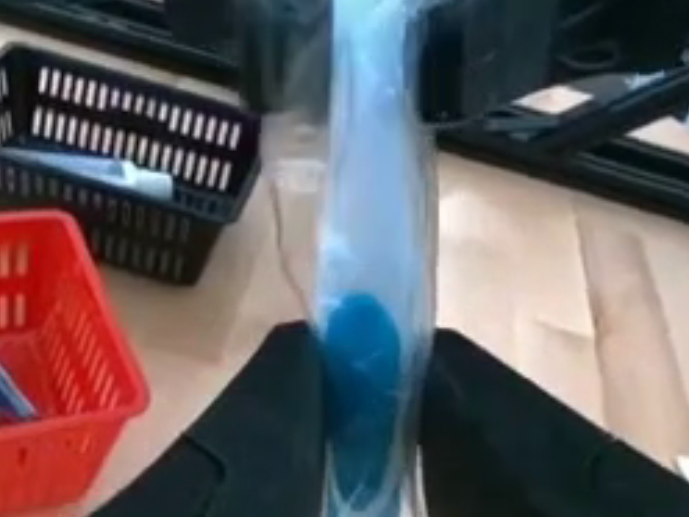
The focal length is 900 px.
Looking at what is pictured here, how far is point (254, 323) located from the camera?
427mm

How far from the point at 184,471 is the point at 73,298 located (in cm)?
29.0

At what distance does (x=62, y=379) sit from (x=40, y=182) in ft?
0.331

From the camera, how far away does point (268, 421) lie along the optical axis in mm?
80

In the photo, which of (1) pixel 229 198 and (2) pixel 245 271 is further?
(1) pixel 229 198

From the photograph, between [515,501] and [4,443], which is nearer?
[515,501]

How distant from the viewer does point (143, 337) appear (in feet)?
1.313

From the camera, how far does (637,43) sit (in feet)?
0.458

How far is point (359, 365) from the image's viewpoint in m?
0.099

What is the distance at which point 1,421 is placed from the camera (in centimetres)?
32.9

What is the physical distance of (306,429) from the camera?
8.0cm

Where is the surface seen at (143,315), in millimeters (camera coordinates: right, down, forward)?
(-94, 26, 412)

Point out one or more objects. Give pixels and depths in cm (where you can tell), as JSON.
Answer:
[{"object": "toothbrush", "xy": [362, 129], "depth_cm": 9.6}, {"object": "black bin", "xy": [90, 154]}]

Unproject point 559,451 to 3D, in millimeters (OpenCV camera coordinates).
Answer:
(17, 15, 74)

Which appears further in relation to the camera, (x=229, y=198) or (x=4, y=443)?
(x=229, y=198)

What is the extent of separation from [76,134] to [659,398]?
341 mm

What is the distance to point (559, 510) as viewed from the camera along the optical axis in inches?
2.57

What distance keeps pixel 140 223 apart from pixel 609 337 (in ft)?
0.849
